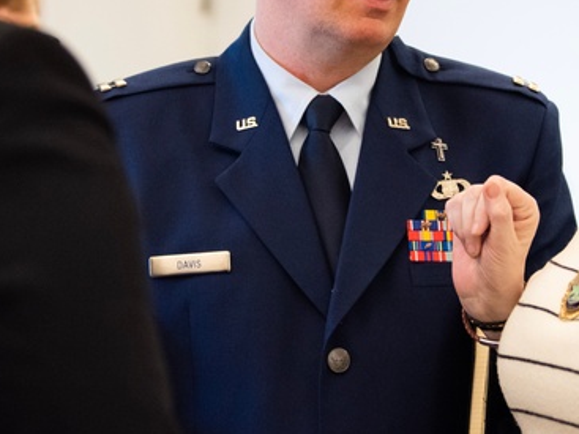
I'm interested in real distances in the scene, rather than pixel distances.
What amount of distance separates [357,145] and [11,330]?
1377 mm

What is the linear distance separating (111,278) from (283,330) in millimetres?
1178

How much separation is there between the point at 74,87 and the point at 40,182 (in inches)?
3.0

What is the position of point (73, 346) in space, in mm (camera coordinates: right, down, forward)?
(-138, 82, 1109)

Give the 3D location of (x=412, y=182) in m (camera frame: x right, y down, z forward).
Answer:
(0.17, -0.05, 2.38)

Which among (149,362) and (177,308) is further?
(177,308)

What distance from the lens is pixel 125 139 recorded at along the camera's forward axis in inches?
95.1

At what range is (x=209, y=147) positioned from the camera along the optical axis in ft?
7.94

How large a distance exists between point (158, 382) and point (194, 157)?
4.17 feet

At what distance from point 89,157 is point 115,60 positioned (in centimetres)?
492

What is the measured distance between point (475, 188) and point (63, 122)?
106 cm

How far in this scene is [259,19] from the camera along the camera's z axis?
249cm

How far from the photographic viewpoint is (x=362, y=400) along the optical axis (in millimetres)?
2274

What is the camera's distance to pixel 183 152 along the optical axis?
7.93 feet

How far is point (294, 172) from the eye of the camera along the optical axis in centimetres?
236

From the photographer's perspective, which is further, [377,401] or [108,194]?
[377,401]

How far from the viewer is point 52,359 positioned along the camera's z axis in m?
1.10

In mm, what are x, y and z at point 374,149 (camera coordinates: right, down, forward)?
(119, -95, 2393)

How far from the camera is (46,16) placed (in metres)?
5.74

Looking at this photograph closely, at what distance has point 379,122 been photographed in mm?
2418
